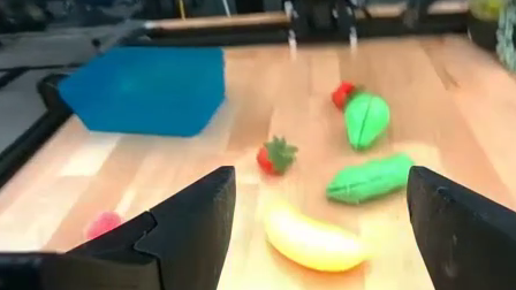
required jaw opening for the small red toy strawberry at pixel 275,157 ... 3.7 cm
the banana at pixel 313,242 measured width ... 3.6 cm
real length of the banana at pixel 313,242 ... 8.3 cm
